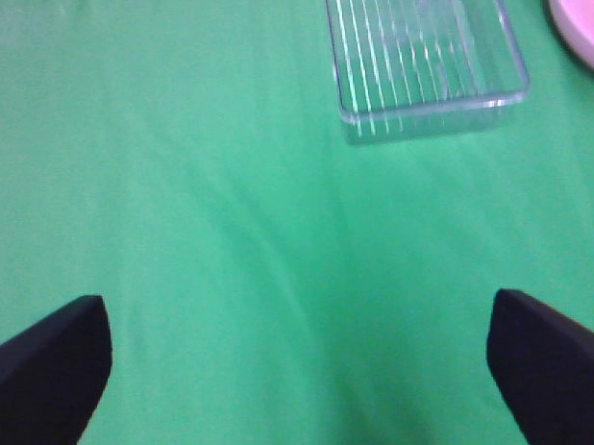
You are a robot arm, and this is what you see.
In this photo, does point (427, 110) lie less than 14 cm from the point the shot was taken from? No
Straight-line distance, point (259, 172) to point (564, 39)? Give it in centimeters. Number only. 28.1
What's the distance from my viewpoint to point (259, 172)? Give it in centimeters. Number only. 37.3
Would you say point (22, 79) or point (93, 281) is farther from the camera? point (22, 79)
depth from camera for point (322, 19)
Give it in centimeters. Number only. 42.0
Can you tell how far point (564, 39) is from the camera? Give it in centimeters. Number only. 39.7
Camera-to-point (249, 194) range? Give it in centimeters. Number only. 36.7
